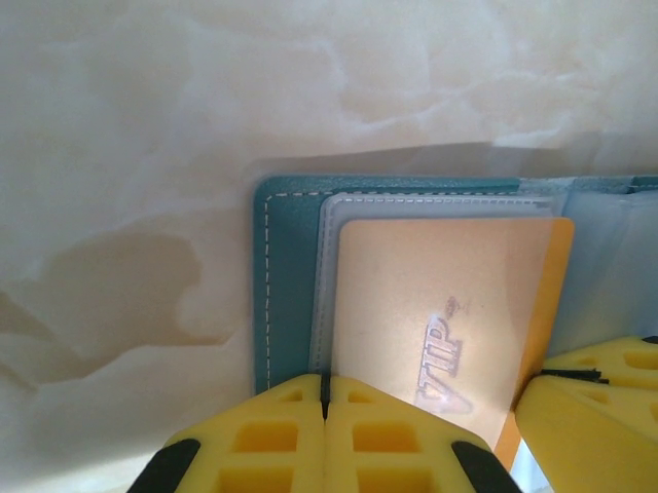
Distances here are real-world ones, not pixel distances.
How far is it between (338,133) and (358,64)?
13mm

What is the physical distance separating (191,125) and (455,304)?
0.066 meters

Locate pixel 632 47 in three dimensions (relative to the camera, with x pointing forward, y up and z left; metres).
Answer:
(0.101, 0.051, -0.078)

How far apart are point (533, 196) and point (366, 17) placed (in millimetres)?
53

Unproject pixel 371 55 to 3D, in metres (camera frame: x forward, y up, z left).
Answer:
(0.076, 0.037, -0.009)

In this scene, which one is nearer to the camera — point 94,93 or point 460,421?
point 94,93

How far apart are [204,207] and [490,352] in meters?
0.074

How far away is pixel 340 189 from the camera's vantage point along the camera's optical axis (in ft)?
0.263

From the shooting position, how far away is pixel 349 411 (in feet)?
0.240

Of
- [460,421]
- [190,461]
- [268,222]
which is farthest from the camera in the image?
[460,421]

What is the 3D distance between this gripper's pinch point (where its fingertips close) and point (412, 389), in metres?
0.021

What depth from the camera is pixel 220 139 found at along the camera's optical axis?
0.233ft

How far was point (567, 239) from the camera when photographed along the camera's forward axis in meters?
0.091

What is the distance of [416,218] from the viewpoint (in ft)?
0.271

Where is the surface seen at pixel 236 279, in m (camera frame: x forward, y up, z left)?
(0.081, -0.006, 0.017)

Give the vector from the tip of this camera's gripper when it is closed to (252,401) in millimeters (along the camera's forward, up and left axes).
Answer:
(-17, 5, 14)

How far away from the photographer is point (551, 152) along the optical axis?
0.334 feet

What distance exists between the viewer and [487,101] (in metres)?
0.090

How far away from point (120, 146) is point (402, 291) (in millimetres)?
60

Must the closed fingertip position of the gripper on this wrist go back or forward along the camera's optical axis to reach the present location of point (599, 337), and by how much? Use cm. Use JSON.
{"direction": "forward", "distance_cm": 2.1}

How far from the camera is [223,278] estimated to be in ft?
0.263

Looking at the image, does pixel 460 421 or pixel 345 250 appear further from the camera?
pixel 460 421

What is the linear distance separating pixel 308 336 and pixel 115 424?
43 millimetres

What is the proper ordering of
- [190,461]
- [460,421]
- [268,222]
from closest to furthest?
[190,461], [268,222], [460,421]

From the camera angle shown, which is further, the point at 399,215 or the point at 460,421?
the point at 460,421

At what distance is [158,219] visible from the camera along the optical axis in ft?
0.235

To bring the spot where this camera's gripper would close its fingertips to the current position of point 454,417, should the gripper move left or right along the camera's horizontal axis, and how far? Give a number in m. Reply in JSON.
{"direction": "right", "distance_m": 0.033}
